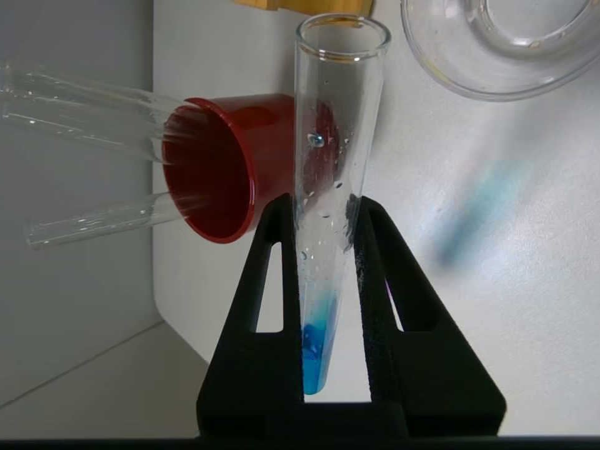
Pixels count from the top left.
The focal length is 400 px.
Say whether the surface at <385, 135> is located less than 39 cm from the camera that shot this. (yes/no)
Yes.
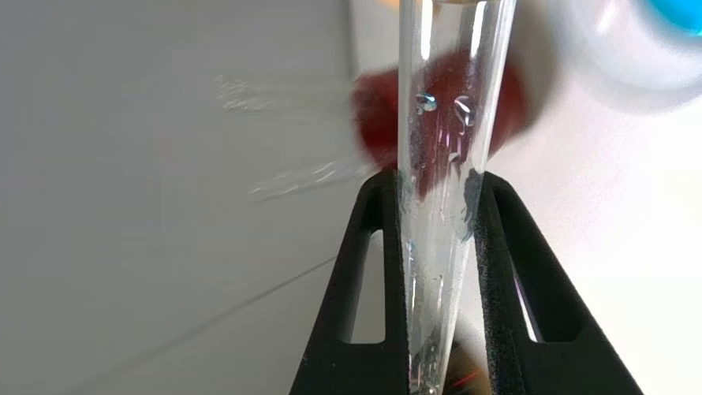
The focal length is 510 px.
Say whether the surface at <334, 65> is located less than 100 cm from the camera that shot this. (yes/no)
Yes.
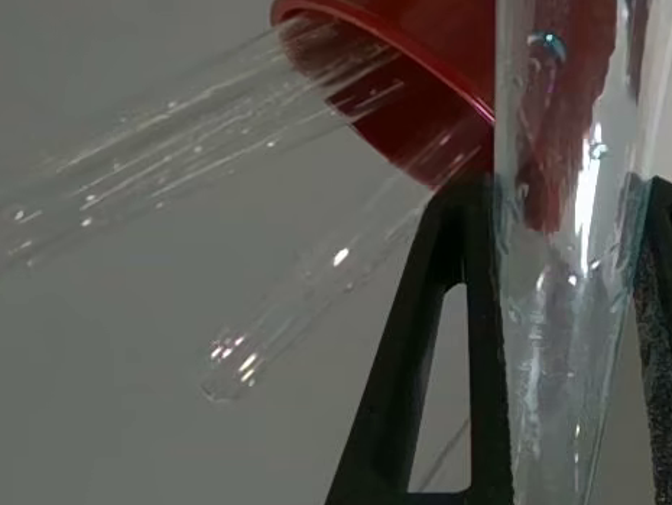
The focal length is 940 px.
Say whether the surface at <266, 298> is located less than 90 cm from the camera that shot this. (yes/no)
Yes.
